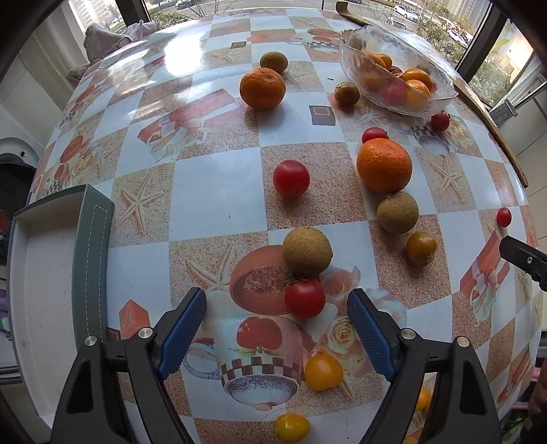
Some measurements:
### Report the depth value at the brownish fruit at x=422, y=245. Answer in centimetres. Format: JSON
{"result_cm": 10.6}

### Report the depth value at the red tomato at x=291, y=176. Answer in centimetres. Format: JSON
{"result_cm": 11.7}

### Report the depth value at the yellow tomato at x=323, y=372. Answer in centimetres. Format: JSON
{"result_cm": 9.2}

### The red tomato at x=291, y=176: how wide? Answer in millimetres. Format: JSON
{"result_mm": 22}

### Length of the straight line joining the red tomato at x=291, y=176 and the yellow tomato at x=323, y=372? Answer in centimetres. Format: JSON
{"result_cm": 11.1}

